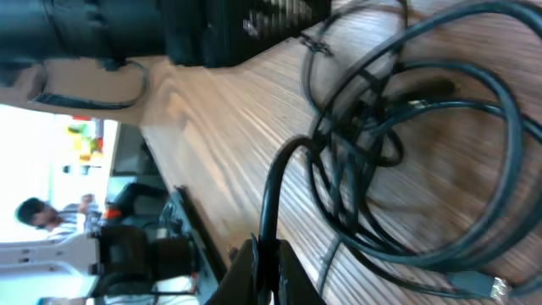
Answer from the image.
Operator: Compare the depth of the surface at [41, 33] and the surface at [371, 116]. Which is farther?
Robot: Looks like the surface at [371, 116].
Operator: The surface at [438, 257] — depth?
Robot: 17.3 cm or so.
Operator: how far is it the surface at [438, 257] to the surface at [481, 19]
Robot: About 15.3 cm.
Operator: Out of the surface at [243, 273] and the surface at [439, 291], which is closer in?
Robot: It's the surface at [243, 273].
Operator: Quick check: how far is the surface at [439, 291] from the surface at [371, 116]?
Robot: Somewhere around 13.0 cm.
